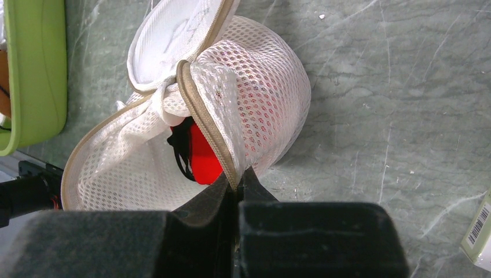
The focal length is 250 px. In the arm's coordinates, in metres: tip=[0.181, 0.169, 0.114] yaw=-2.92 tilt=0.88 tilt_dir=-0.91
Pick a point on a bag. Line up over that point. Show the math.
Bag: pixel (217, 72)
Where the gripper would land: (296, 147)
Gap right in the image ≈ -0.003 m
Gap up in the image ≈ 0.054 m
Image right, in the arm's axes = (cos(yaw), sin(yaw)) = (cos(-2.92), sin(-2.92)) = (-0.976, -0.220)
Image up, in the arm's axes = (-sin(yaw), cos(yaw)) = (0.220, -0.976)
Move = gap right × image right + gap up × image up = -0.003 × (-0.976, -0.220) + 0.054 × (0.220, -0.976) = (0.015, -0.052) m
New position = tip + move = (0.181, 0.169) + (0.015, -0.052) = (0.196, 0.117) m
Distance to move = √(0.015² + (-0.052)²) = 0.054 m
Already lined up (within 0.02 m)? 0.054 ≥ 0.02, so no
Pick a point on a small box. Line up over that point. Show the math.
Small box: pixel (476, 241)
Where the gripper would land: (296, 147)
Gap right in the image ≈ 0.135 m
Gap up in the image ≈ -0.055 m
Image right, in the arm's axes = (cos(yaw), sin(yaw)) = (cos(-2.92), sin(-2.92)) = (-0.976, -0.220)
Image up, in the arm's axes = (-sin(yaw), cos(yaw)) = (0.220, -0.976)
Move = gap right × image right + gap up × image up = 0.135 × (-0.976, -0.220) + (-0.055) × (0.220, -0.976) = (-0.144, 0.024) m
New position = tip + move = (0.181, 0.169) + (-0.144, 0.024) = (0.037, 0.193) m
Distance to move = √((-0.144)² + 0.024²) = 0.146 m
Already lined up (within 0.02 m)? 0.146 ≥ 0.02, so no
